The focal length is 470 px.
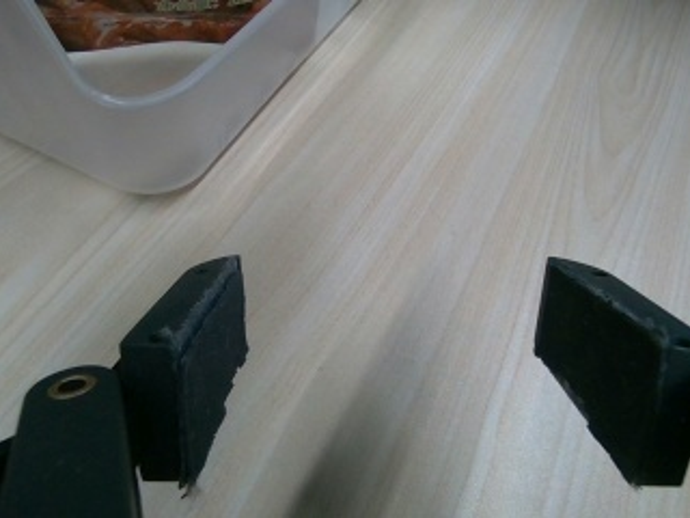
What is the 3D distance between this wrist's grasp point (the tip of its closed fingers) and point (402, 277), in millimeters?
54

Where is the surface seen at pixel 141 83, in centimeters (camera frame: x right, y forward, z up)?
(-8.6, 19.9, 7.5)

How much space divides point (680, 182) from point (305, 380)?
0.623 feet

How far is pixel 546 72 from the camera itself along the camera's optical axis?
0.24 m

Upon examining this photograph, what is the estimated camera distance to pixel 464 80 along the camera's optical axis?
22.7 centimetres

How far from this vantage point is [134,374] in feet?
0.22

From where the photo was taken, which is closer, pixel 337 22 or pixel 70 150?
pixel 70 150

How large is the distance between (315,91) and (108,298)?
0.405 ft

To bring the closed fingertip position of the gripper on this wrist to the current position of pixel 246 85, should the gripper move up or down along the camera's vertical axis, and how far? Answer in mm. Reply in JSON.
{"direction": "up", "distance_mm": 68}

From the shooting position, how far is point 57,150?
15.9cm

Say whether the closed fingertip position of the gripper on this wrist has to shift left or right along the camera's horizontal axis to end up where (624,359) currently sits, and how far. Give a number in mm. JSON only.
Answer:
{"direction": "right", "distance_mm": 34}

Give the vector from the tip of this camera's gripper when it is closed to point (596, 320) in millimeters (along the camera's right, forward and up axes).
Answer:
(33, -31, -3)

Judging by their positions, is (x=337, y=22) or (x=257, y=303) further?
(x=337, y=22)

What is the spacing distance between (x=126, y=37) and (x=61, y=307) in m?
0.11

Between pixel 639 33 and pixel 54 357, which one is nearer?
pixel 54 357

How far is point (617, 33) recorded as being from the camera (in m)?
0.27

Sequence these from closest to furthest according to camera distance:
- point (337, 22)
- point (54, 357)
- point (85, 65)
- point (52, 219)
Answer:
point (54, 357), point (52, 219), point (85, 65), point (337, 22)

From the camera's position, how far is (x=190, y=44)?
0.711ft

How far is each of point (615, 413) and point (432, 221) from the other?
11.2 centimetres

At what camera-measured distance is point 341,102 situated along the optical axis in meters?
0.21

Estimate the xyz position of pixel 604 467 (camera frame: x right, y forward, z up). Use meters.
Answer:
(0.079, 0.140, -0.063)

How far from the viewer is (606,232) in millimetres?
187

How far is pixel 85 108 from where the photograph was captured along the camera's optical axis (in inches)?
4.92

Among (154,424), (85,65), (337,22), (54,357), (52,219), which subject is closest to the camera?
(154,424)

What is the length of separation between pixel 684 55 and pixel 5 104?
328 mm

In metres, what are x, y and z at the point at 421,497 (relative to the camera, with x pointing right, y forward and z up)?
(0.022, 0.131, -0.067)

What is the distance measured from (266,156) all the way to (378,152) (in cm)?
4.6
